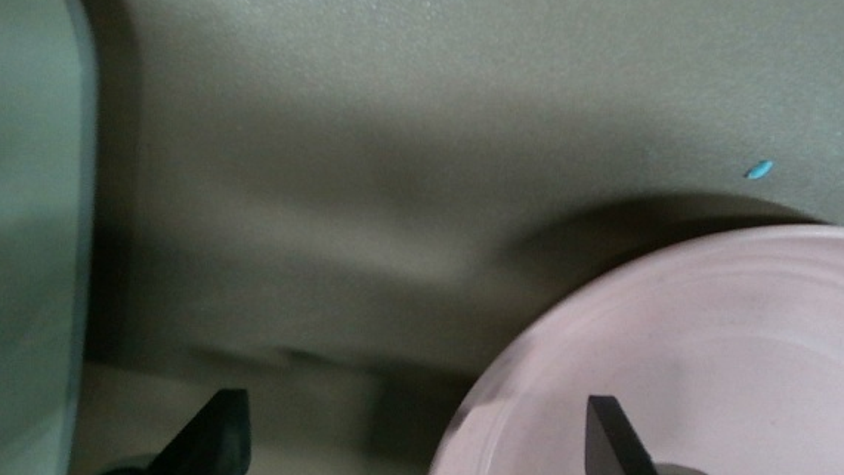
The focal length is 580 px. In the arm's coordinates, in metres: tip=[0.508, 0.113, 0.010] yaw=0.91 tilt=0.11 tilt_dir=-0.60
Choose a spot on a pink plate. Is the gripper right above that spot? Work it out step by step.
Pink plate: pixel (716, 395)
Spot straight below the gripper: (420, 398)
Error right in the image ≈ 0.092 m
Error up in the image ≈ -0.001 m
Image right, in the arm's axes = (cos(yaw), sin(yaw)) = (cos(0.91), sin(0.91)) = (0.614, 0.790)
Image up, in the arm's axes = (-sin(yaw), cos(yaw)) = (-0.790, 0.614)
Move = error right × image right + error up × image up = 0.092 × (0.614, 0.790) + (-0.001) × (-0.790, 0.614) = (0.057, 0.072) m
Target = tip + move = (0.508, 0.113) + (0.057, 0.072) = (0.565, 0.185) m
Length of the move = √(0.057² + 0.072²) = 0.092 m
Lined up (within 0.02 m)? 0.092 ≥ 0.02, so no
